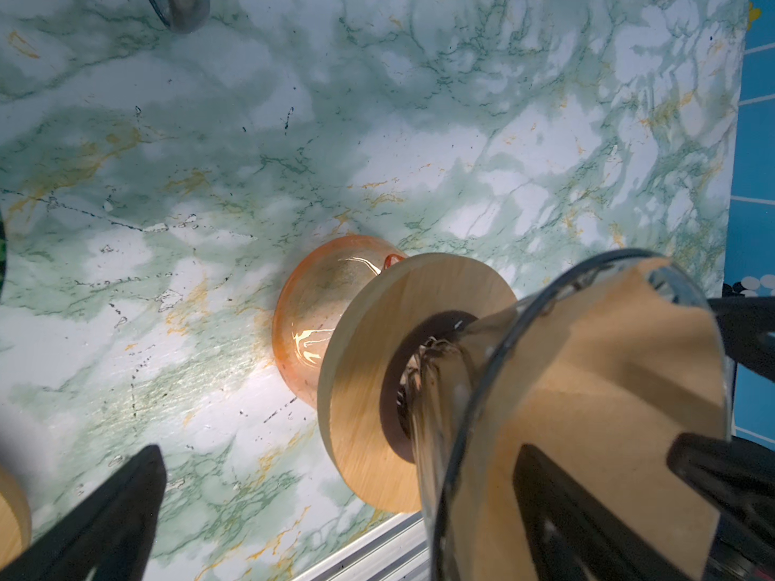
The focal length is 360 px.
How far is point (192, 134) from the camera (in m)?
0.183
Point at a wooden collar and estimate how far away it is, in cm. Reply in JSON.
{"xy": [369, 360], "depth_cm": 12.8}
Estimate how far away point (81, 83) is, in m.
0.162
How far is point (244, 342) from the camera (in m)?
0.211
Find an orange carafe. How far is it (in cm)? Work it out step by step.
Location: (313, 316)
Opposite edges: (281, 375), (367, 235)
Span in the image = √((367 - 281)² + (375 - 235)²) = 164 px
Real span ≈ 9.5 cm
Distance from the camera = focal length × real span / span in the image = 360 × 9.5 / 164 = 20.9 cm
